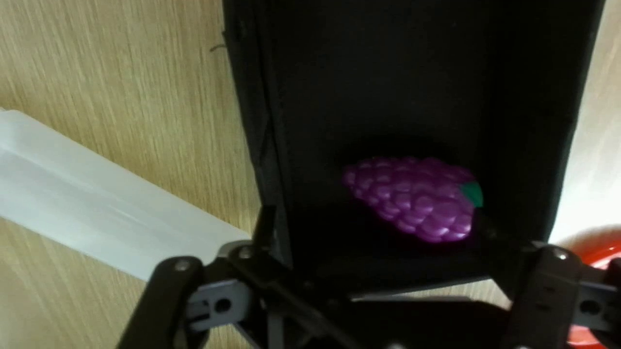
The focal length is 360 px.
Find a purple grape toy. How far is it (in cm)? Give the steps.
Location: (421, 193)
Edge pixels: (399, 229), (423, 159)
Size in pixels = sqrt((423 - 399)^2 + (229 - 159)^2) = 74 px
Real size ≈ 4.2 cm
Depth = focal length * real size / size in pixels = 360 * 4.2 / 74 = 20.4 cm
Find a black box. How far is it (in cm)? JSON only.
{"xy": [443, 79], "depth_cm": 20.5}
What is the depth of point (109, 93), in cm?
20.2
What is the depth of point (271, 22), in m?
0.188
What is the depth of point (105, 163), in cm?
20.4
